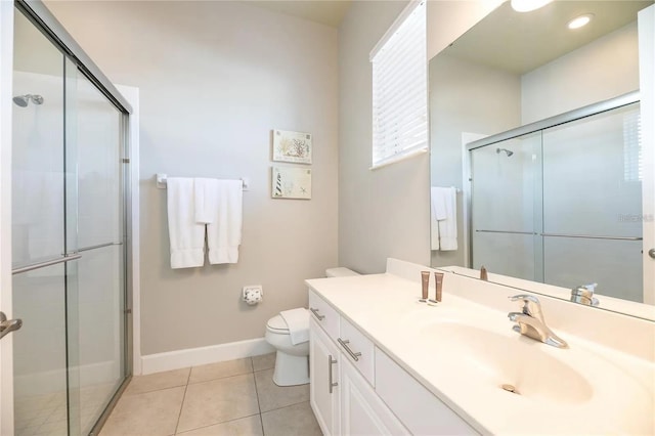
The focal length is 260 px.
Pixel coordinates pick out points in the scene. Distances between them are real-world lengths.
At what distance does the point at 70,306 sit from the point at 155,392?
0.82 metres

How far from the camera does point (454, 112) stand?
120 centimetres

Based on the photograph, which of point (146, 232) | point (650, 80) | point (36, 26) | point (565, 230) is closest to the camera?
point (650, 80)

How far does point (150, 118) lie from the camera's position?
1.85m

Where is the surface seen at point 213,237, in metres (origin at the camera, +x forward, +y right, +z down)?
(1.92, -0.84, 0.15)

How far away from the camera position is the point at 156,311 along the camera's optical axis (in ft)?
6.14

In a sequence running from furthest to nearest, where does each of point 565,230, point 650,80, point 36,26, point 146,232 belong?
point 146,232 > point 36,26 > point 565,230 > point 650,80

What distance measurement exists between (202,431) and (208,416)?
10 cm

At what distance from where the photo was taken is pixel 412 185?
1.43 meters

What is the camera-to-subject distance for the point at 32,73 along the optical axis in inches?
39.5

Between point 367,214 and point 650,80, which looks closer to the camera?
point 650,80

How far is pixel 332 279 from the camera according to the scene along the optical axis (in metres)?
1.38

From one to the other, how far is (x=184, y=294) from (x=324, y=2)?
8.20ft

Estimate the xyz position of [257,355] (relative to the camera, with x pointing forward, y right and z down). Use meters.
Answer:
(2.08, -0.56, 1.10)

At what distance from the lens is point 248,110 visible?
6.82 feet

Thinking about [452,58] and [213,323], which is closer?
[452,58]

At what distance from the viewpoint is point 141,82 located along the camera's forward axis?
1842 mm

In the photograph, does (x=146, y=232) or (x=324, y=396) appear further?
(x=146, y=232)

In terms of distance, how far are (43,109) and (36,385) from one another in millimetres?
1120

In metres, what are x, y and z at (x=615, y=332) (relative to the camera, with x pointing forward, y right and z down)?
(0.66, 0.73, 0.29)

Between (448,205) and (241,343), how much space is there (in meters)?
1.83

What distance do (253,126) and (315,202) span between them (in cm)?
80

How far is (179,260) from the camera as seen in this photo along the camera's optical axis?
1.81 m
